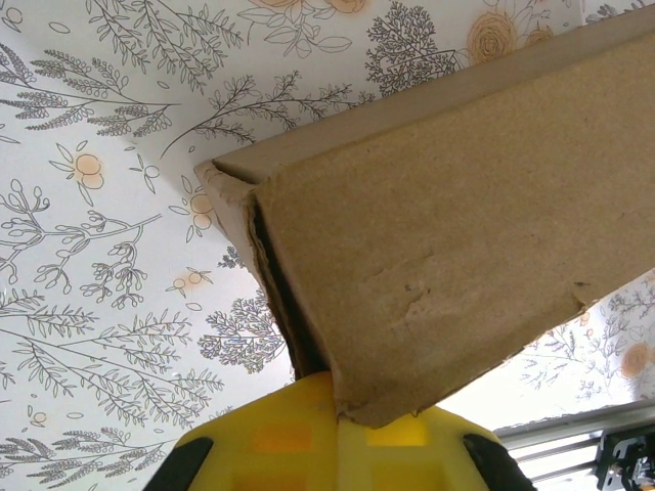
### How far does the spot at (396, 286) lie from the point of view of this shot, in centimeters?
~8.5 cm

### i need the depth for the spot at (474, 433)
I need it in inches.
~2.5 in

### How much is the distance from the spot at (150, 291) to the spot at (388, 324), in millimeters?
~179 mm

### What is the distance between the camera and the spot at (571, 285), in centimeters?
~10.0 cm

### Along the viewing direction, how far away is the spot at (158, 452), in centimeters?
~24.8 cm

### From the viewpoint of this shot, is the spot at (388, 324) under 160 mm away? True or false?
true

